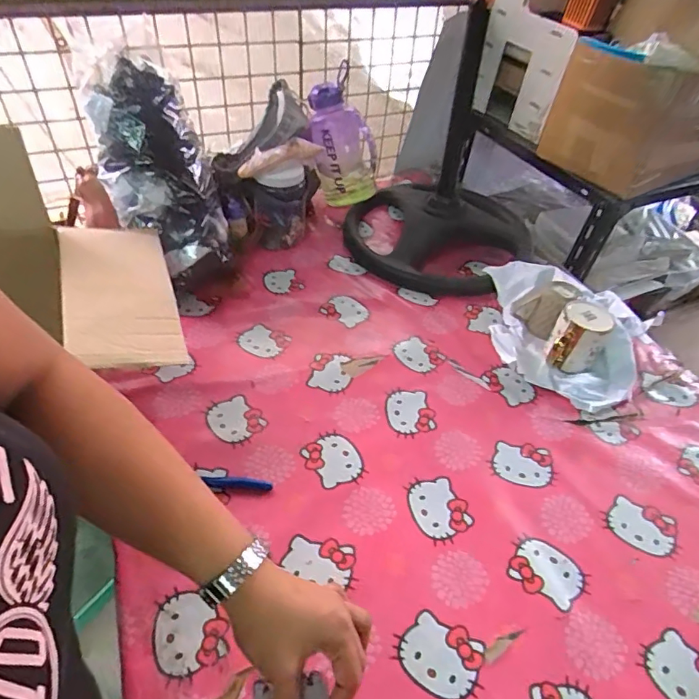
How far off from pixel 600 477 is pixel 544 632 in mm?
232

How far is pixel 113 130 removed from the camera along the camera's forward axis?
76.1 centimetres

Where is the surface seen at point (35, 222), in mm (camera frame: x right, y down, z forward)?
(-467, -189, 730)

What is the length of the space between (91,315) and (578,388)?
2.338 feet

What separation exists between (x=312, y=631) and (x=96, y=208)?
2.699 feet

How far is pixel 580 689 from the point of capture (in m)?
0.493

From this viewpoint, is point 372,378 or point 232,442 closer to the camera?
point 232,442

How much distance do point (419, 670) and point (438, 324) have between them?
535 mm

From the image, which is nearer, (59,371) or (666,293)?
(59,371)

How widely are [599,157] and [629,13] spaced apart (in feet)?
0.758

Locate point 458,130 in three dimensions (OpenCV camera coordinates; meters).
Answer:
(0.263, -0.529, 1.183)

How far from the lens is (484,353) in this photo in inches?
32.30

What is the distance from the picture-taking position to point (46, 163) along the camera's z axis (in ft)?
3.081

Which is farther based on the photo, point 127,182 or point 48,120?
point 48,120

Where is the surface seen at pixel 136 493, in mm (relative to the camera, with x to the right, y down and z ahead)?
(-152, 102, 349)

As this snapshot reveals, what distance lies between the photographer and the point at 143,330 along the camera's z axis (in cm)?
64.1

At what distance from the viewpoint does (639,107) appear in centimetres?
82.6

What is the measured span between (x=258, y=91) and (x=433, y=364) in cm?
66.8

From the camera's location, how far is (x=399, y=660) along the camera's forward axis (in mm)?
505

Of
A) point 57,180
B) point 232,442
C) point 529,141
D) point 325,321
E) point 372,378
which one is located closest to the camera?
point 232,442

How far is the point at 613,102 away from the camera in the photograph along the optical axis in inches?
33.22

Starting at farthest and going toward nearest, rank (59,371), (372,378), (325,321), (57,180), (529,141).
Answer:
(529,141), (57,180), (325,321), (372,378), (59,371)

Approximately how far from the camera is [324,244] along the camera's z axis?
104.0 centimetres
